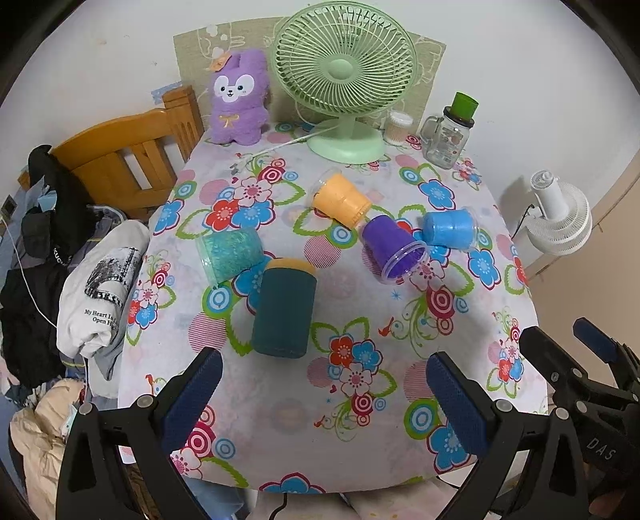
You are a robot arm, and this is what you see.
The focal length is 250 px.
Counting pixel rows from the top of the image, which of the purple plush toy or the orange cup @ column 339, row 199 has the lower row index?
the purple plush toy
In photo terms, if a rope tied to the blue cup @ column 452, row 228 is pulled leftwards, does the blue cup @ column 452, row 228 move away from the centre or toward the centre?
toward the centre
If the blue cup @ column 452, row 228 swapped spots with whatever lies at the centre of the frame, would the centre item head right or left?
right
If a person looks straight into the lens, is the purple plush toy on their left side relative to the purple cup @ column 396, row 251?
no
